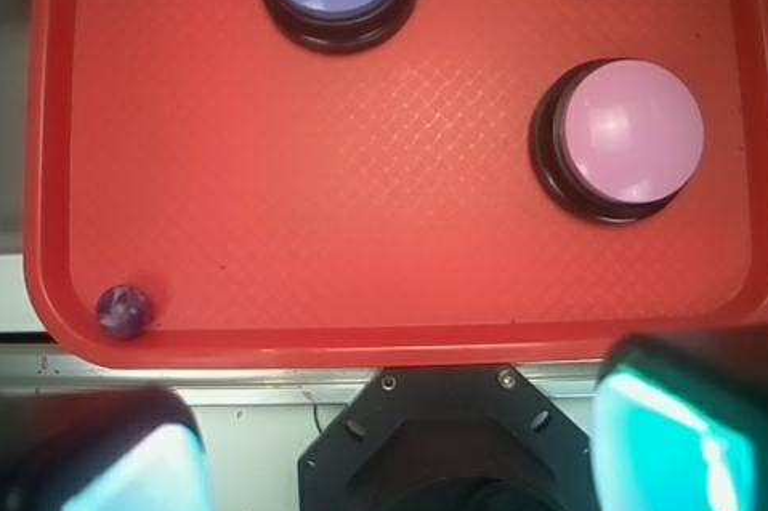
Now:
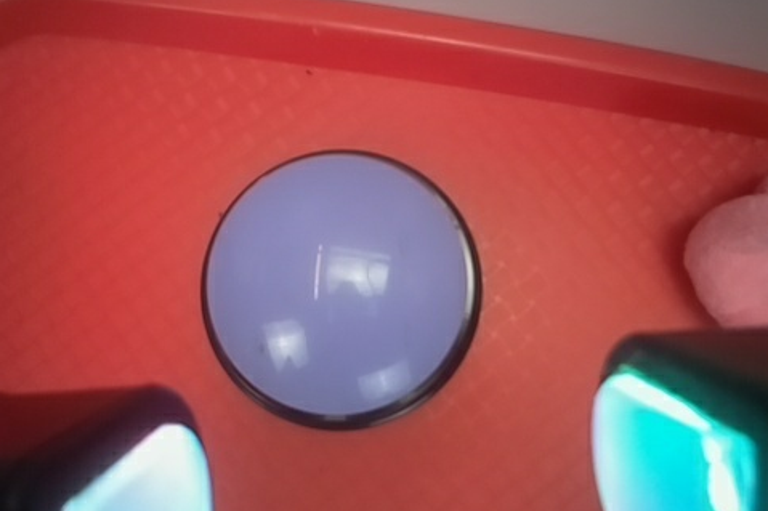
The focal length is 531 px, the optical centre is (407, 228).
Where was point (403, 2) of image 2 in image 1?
out of view
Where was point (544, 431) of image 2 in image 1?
[473, 45]
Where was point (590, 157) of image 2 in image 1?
out of view
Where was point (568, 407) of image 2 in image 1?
[485, 30]
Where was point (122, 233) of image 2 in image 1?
out of view
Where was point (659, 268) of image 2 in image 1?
out of view
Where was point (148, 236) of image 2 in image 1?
out of view
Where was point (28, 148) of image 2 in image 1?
out of view
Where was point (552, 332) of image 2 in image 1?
out of view
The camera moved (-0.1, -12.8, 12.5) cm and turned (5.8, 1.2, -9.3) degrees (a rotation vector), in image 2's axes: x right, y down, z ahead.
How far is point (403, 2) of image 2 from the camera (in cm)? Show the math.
Match in image 1: out of view, so can't triangulate
Depth by eye ~ 18.2 cm
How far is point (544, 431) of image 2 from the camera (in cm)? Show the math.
Match in image 1: (473, 45)
Lens distortion: small
Without the rotation = (473, 45) rotated by (-5.8, -1.2, 9.3) degrees = (484, 115)
Disparity in y = 115 - 431 = -316 px
Pixels from centre = 115 - 228 = -113 px
Depth = (focal length * move down - pixels from centre * move ahead) / disparity = (531 * (-12.8) - (-113) * 12.5) / (-316) = (-6796.8 - (-1412.5)) / (-316) = -5384.3 / (-316) = 17.0 cm
